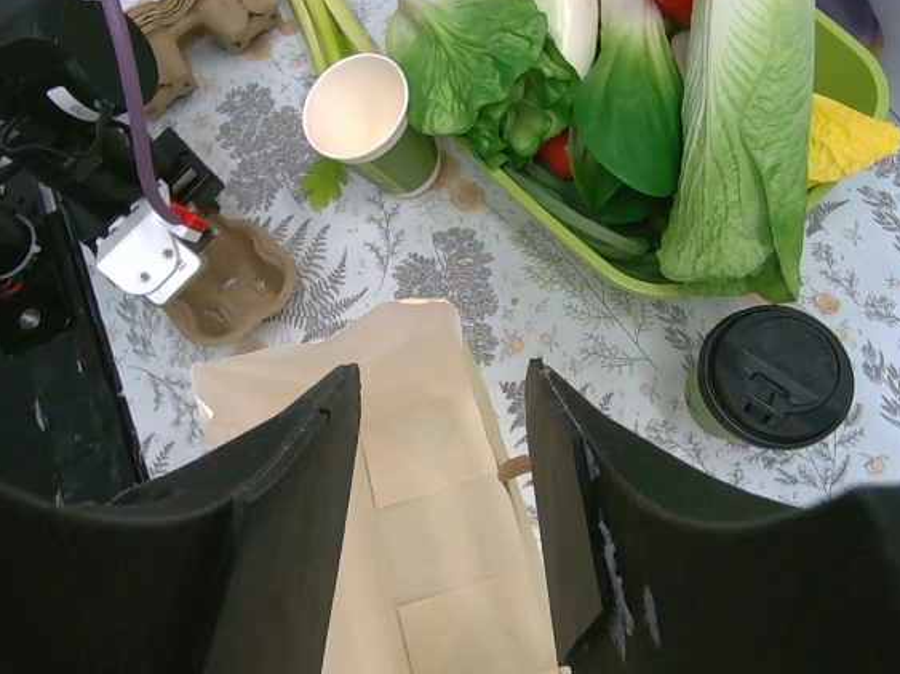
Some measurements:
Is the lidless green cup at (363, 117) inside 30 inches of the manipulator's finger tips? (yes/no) yes
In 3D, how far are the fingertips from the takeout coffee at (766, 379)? ~11.9 inches
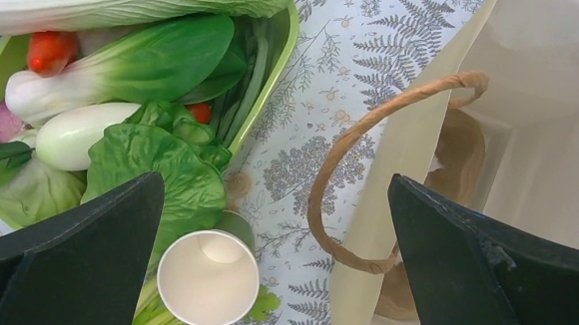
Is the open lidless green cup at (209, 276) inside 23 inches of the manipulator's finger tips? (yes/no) yes
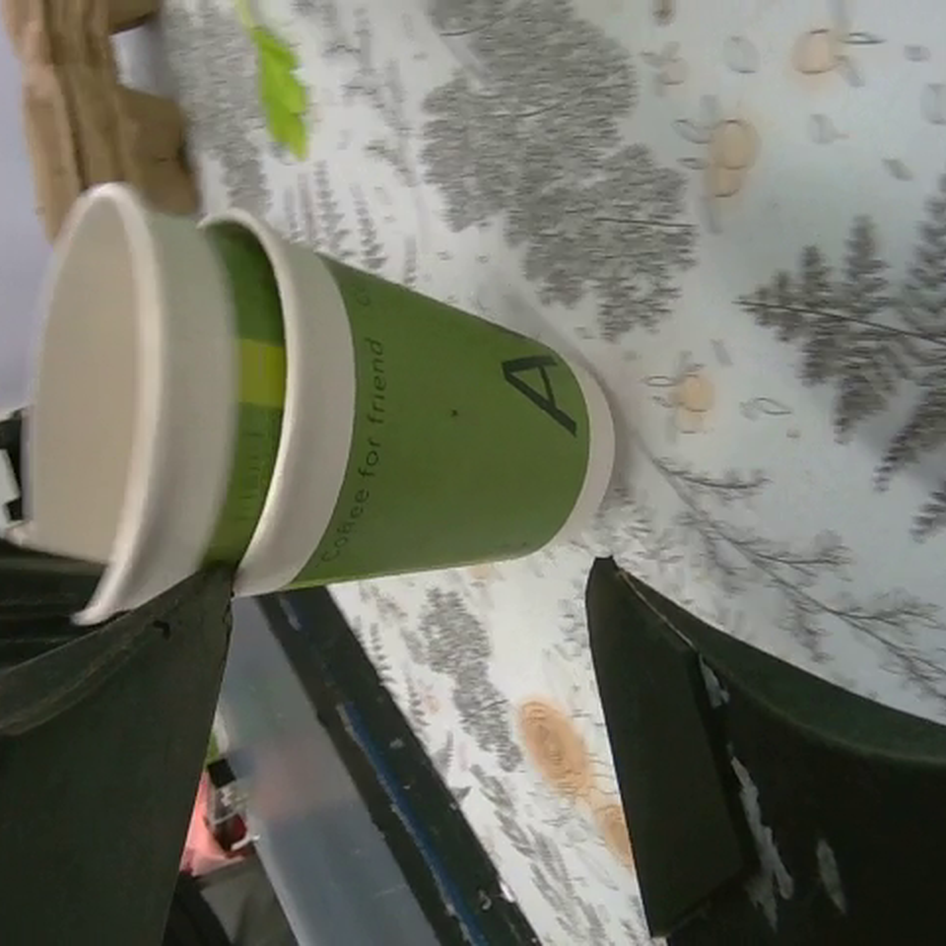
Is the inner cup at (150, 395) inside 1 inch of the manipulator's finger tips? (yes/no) no
